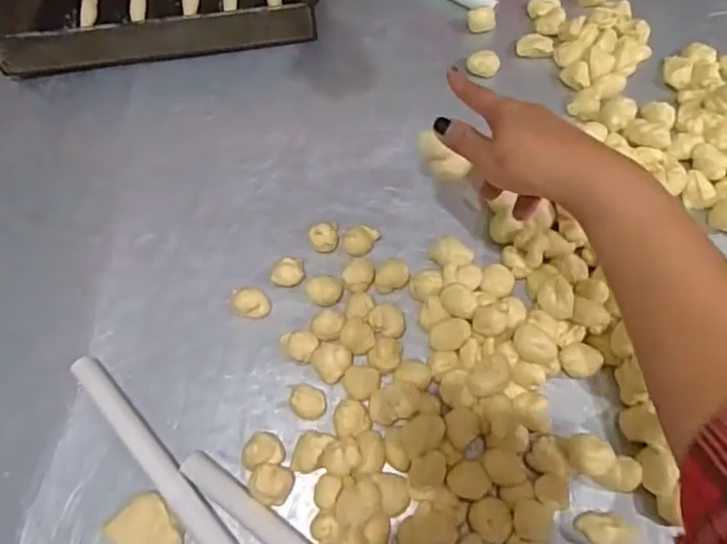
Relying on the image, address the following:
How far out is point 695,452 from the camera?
11.81 inches

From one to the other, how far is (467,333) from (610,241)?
187 millimetres

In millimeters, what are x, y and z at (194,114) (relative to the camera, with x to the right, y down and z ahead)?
(-182, -173, 631)

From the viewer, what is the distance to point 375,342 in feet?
1.656

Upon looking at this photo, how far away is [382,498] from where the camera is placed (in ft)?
1.476

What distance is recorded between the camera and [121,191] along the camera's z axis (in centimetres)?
59.4

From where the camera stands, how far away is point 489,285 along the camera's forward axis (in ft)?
1.706

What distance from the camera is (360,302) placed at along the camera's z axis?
0.521 meters

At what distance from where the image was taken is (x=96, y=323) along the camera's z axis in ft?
1.767

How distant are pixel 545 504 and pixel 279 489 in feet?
0.629

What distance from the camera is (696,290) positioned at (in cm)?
29.9

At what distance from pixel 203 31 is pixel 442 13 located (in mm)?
268

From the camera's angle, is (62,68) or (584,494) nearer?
(584,494)

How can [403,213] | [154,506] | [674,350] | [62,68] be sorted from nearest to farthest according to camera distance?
[674,350], [154,506], [403,213], [62,68]

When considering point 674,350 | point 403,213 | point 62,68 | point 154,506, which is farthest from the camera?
point 62,68

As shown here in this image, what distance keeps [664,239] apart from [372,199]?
0.314 meters

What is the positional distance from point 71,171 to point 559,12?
1.811 feet

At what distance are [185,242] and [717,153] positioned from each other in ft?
1.668

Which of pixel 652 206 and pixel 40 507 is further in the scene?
pixel 40 507

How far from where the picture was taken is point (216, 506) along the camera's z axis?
1.557 feet

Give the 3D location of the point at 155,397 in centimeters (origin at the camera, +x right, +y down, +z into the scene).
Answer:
(-17.5, 10.2, 51.5)

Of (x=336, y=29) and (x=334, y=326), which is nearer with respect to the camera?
(x=334, y=326)

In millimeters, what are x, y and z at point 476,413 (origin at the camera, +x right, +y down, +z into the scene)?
(87, 106, 469)
